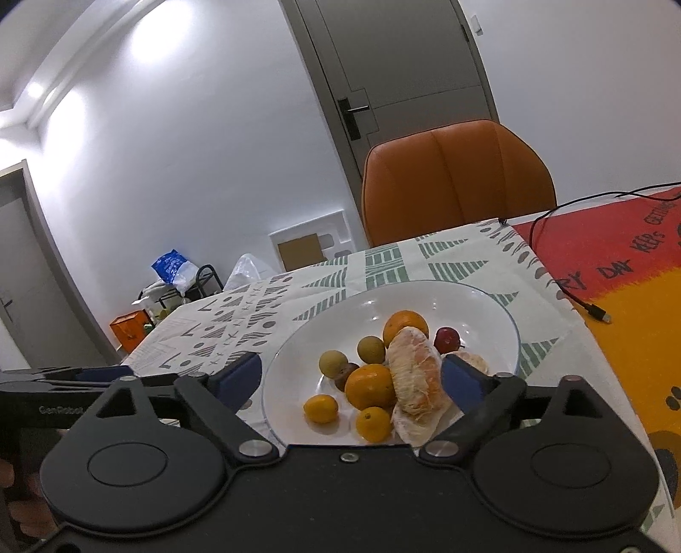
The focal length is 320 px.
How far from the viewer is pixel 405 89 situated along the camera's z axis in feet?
4.591

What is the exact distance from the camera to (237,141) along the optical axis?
159.4cm

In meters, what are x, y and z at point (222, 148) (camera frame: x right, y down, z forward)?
(-0.732, -0.764, 1.615)

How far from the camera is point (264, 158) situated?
5.354 feet

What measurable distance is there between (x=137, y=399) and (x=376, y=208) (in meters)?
0.657

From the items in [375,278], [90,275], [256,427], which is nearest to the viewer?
[256,427]

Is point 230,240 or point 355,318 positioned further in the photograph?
point 230,240

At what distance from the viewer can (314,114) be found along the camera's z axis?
1505 millimetres

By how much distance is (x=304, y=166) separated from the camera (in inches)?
64.50

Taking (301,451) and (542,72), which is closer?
(301,451)

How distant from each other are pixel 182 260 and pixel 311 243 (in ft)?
2.975

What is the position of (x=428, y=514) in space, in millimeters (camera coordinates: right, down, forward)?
(12, 37, 40)

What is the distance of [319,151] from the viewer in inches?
62.83

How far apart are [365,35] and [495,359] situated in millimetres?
1704

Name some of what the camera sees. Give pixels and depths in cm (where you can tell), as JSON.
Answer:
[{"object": "black cable", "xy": [570, 294]}, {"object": "red fruit", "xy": [447, 339], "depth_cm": 24.7}, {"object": "white plate", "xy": [490, 311], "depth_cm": 24.2}]

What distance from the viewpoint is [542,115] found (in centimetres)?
96.3

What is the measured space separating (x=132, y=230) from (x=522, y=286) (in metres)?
2.396

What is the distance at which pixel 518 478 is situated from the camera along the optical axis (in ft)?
0.141
